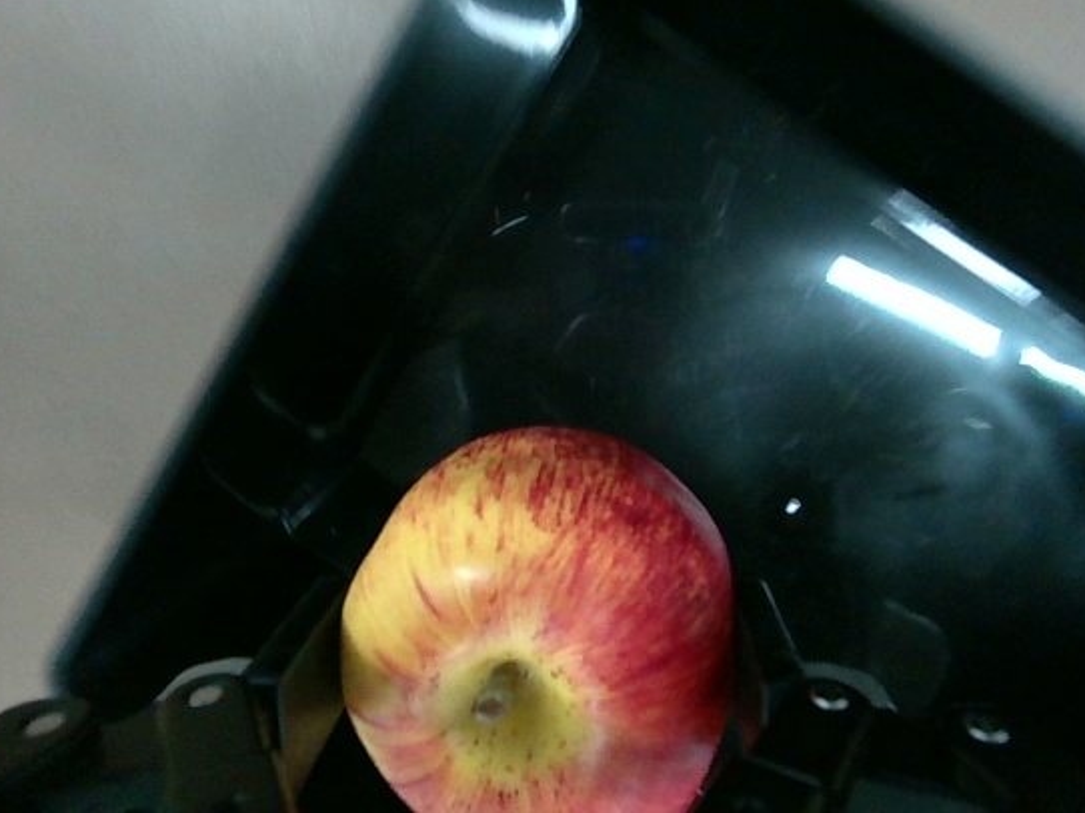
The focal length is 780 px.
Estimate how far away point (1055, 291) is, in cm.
24.7
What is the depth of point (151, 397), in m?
0.285
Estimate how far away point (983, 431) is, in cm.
26.0
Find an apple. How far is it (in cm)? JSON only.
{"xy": [539, 603], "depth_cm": 12.0}
